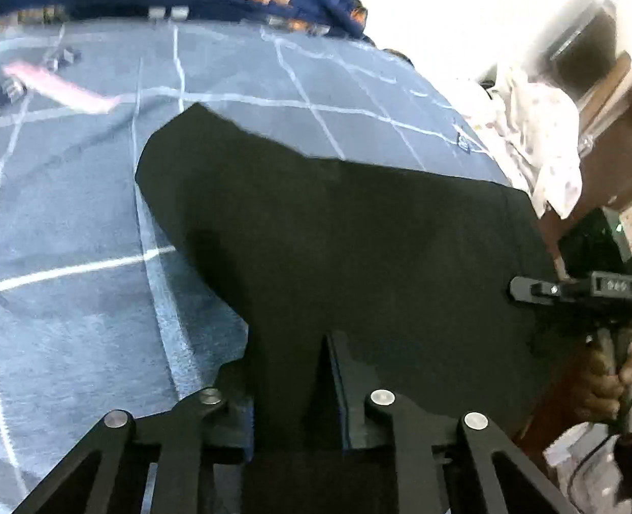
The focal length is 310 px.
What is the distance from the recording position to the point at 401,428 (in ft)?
0.222

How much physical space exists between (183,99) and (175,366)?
0.180 meters

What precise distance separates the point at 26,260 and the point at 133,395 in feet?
0.262

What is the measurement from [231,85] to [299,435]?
9.89 inches

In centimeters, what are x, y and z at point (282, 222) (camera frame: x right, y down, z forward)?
(-1.6, -1.6, 14.5)

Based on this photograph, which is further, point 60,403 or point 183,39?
point 183,39

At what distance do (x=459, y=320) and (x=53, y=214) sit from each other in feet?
0.782

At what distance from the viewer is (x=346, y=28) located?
0.437 meters

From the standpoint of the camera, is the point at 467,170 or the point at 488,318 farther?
the point at 467,170

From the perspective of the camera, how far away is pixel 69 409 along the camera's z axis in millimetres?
82

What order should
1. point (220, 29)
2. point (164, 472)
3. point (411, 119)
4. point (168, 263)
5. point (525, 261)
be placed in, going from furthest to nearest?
point (411, 119), point (220, 29), point (525, 261), point (168, 263), point (164, 472)

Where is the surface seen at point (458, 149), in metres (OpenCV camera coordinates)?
(0.224, -0.165, 0.429)

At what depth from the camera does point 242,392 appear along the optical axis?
0.082 metres

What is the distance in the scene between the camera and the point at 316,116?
26.1 centimetres

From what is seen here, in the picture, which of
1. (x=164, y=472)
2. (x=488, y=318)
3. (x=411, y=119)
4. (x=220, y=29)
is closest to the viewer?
(x=164, y=472)

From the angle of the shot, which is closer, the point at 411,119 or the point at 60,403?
the point at 60,403

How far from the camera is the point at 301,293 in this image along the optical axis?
0.447 ft

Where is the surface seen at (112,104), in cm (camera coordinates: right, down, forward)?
(-13.3, -10.1, 15.6)

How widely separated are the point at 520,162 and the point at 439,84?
0.358m

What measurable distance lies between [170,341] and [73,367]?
0.045 metres

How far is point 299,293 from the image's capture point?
5.35 inches

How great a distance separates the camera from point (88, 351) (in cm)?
9.8

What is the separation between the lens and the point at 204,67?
0.221 meters
